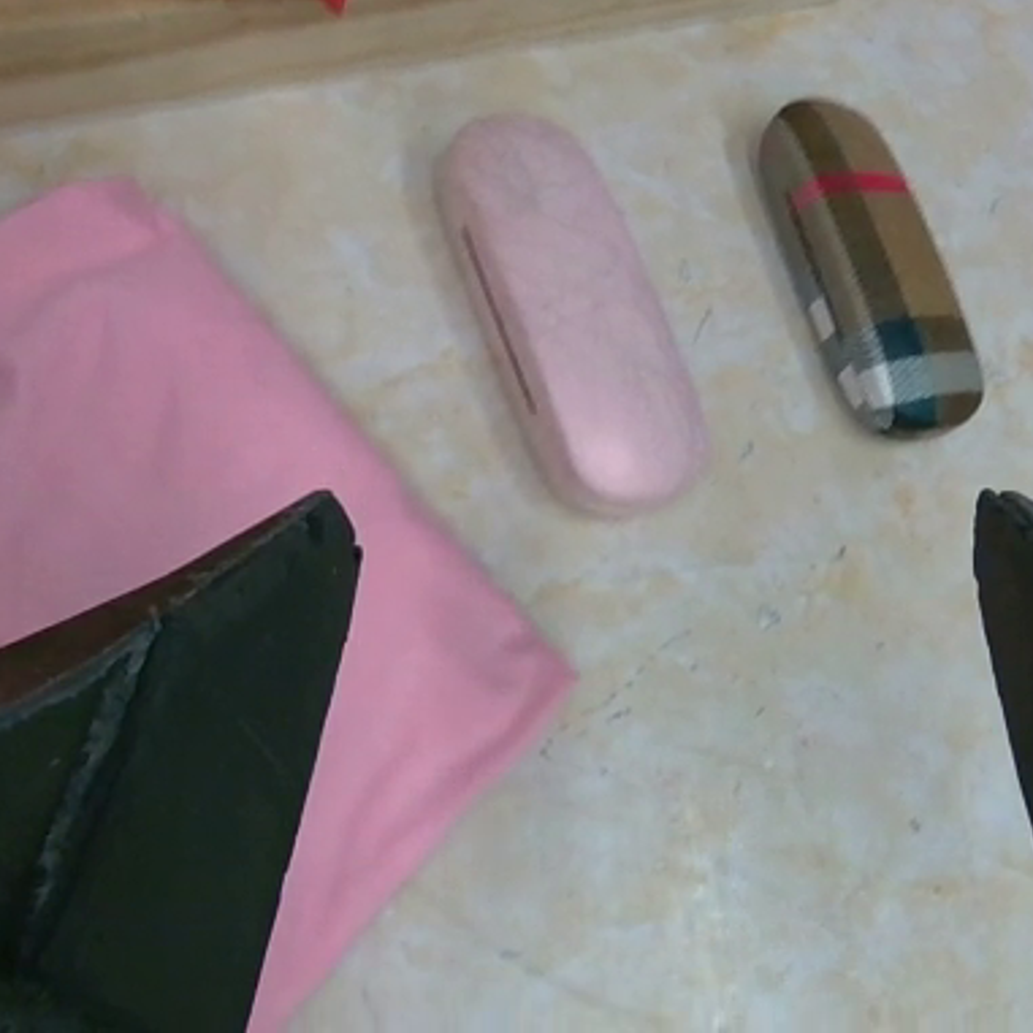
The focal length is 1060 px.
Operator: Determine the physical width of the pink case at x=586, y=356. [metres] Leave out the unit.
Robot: 0.062
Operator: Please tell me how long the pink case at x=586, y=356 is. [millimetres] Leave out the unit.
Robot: 156
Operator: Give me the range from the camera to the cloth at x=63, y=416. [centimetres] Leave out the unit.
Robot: 30.5
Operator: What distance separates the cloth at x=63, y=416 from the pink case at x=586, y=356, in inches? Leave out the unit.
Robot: 6.3
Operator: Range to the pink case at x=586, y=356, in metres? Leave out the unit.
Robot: 0.366
